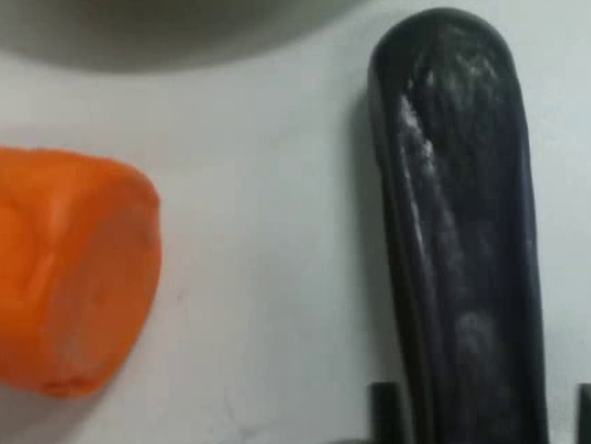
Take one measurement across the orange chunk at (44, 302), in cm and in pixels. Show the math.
True size ≈ 5.7 cm
Endpoints: (44, 150), (44, 395)
Size in pixels = 395 - 150 = 245 px
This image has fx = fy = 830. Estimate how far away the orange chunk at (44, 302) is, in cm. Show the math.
Depth = focal length * true size / size in pixels = 830 * 5.7 / 245 = 19.3 cm
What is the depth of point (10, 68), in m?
0.25
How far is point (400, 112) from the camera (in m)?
0.22
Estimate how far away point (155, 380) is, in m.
0.23
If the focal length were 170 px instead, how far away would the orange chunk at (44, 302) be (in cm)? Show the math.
Depth = focal length * true size / size in pixels = 170 * 5.7 / 245 = 4.0 cm
